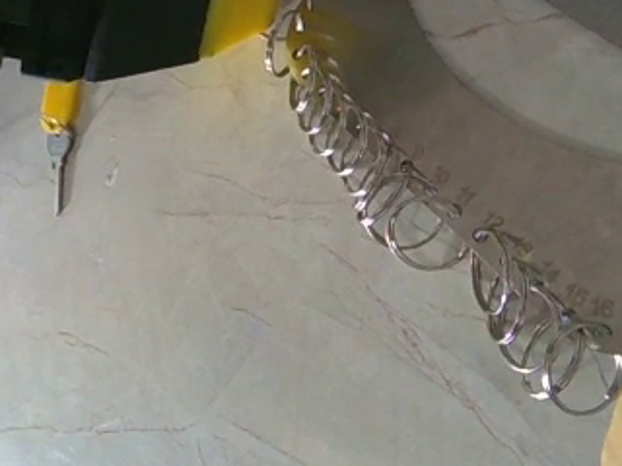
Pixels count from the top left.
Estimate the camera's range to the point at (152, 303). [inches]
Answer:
The camera is 11.7 in from the point at (152, 303).
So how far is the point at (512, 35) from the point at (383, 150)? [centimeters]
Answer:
I get 5.0 cm.
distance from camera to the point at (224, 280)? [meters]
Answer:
It's about 0.276 m away.
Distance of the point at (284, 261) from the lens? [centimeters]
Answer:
26.2 cm, roughly.
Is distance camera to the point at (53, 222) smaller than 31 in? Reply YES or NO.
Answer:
YES
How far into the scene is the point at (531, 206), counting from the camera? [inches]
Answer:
Its depth is about 8.5 in.
